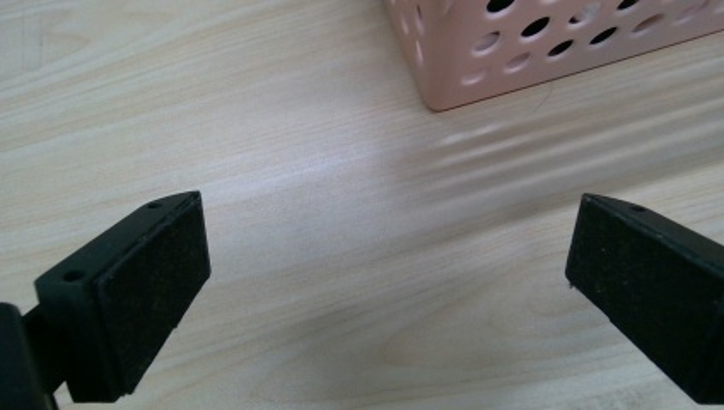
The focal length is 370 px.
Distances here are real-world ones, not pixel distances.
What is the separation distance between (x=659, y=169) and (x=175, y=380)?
186mm

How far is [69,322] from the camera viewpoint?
0.185 ft

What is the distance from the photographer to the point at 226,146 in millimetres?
151

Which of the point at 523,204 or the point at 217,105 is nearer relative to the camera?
the point at 523,204

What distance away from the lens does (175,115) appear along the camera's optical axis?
0.157 metres

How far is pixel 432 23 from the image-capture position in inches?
4.12

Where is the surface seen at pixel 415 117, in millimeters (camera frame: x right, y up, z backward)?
(21, 35, -147)

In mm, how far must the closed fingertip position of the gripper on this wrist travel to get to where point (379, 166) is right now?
35

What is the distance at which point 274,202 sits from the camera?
0.142 meters

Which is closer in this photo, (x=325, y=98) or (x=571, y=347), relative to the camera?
(x=571, y=347)

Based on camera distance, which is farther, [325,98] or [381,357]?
[325,98]

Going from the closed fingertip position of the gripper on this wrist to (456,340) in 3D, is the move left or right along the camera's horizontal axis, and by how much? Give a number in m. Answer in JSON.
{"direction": "right", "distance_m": 0.021}

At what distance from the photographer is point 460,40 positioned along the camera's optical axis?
10.7 centimetres

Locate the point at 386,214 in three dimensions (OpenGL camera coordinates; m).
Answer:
(0.009, -0.003, -0.136)

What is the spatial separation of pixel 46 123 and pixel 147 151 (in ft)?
0.172

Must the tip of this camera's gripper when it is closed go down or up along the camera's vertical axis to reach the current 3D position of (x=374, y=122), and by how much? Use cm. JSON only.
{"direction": "up", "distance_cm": 3.5}

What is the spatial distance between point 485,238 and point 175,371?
0.384ft

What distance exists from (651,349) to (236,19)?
18.9cm

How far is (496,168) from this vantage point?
13.8 cm

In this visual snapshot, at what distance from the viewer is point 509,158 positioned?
0.455 ft

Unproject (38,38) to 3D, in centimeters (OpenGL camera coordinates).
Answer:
(-15.6, 8.0, -17.8)

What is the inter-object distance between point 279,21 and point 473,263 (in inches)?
5.30

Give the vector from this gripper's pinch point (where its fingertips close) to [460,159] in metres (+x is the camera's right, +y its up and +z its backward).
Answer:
(0.027, 0.019, -0.029)

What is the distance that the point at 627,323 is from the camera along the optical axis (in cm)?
7.7
